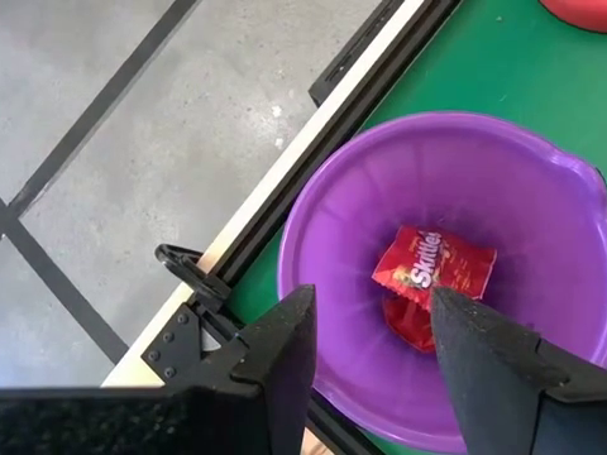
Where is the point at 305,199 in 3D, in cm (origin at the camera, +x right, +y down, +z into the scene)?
(0.2, -1.5, 22.2)

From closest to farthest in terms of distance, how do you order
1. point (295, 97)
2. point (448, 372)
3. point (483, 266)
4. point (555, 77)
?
point (448, 372)
point (483, 266)
point (555, 77)
point (295, 97)

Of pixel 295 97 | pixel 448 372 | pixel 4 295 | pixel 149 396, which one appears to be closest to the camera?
pixel 149 396

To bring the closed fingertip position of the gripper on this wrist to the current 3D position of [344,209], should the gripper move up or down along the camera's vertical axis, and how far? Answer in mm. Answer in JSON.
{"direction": "up", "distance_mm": 31}

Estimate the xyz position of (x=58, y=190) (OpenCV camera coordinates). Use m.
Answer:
(-0.866, -0.133, 1.532)

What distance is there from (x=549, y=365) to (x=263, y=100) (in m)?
1.358

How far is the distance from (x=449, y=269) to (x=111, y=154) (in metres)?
1.458

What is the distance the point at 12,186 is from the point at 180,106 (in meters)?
0.723

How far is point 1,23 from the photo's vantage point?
172.8 centimetres

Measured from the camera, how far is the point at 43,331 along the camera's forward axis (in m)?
1.460

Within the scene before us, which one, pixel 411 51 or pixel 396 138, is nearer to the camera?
pixel 396 138

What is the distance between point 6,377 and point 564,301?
177.7cm

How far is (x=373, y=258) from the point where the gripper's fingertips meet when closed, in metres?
0.202

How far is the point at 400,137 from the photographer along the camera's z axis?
21.9cm

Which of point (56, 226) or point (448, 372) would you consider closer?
point (448, 372)

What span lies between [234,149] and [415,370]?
116.8 centimetres

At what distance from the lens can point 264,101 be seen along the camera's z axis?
1.335 meters

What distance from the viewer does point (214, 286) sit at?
0.353 meters

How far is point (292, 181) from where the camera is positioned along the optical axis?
359mm

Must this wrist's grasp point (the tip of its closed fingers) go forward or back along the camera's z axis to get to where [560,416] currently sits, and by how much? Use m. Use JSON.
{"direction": "back", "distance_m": 0.056}

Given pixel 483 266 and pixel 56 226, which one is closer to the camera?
pixel 483 266

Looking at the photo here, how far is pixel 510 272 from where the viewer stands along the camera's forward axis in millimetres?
281

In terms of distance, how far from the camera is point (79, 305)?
143.2 cm

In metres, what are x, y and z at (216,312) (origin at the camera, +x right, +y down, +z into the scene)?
(-0.072, 0.072, 0.354)

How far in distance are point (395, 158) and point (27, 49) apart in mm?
1929

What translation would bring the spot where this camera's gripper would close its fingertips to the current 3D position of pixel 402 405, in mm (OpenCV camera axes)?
(32, 72, 99)

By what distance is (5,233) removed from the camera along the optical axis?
1573 millimetres
